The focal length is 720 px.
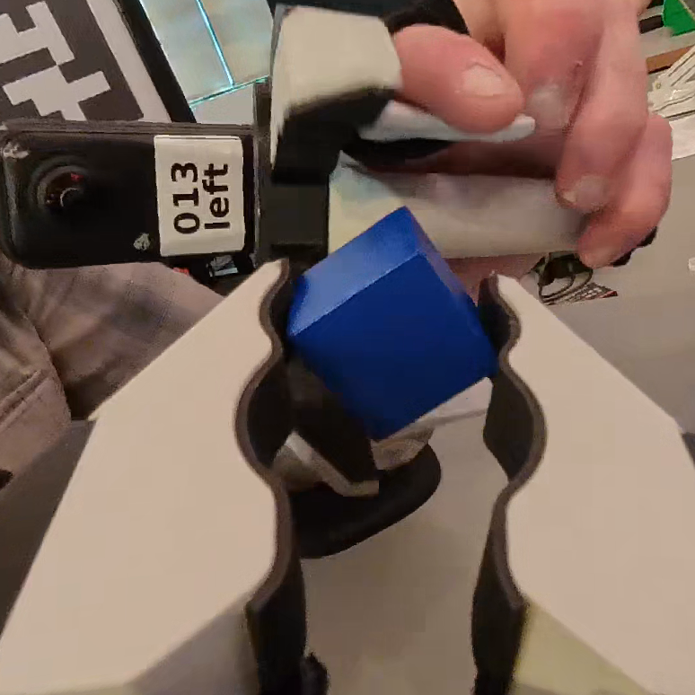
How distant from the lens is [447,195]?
0.652 feet

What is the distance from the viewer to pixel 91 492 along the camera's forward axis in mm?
84

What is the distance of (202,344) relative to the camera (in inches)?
4.31

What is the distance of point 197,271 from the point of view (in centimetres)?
62.7

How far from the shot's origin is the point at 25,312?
417mm

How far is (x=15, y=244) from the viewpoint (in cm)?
22.4

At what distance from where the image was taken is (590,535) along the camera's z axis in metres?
0.077

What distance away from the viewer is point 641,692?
0.203ft

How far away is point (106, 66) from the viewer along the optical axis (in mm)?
764
